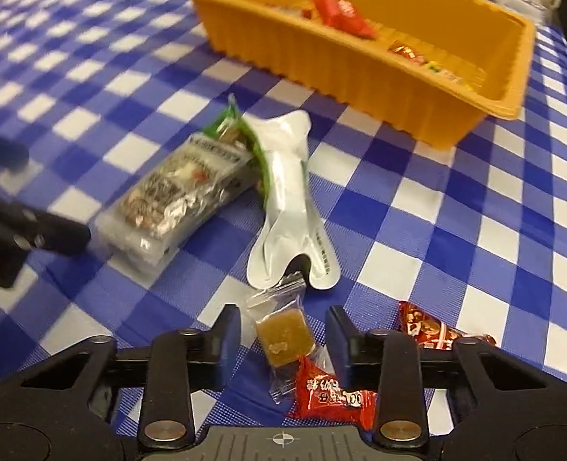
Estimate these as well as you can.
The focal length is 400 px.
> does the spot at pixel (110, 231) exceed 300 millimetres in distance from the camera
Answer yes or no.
no
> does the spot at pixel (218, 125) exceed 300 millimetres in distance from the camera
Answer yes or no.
no
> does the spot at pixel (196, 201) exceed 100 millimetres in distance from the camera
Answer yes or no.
yes
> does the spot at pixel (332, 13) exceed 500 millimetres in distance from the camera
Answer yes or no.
no
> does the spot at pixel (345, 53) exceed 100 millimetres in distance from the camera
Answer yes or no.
yes
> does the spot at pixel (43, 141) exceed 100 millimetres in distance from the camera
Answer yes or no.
yes
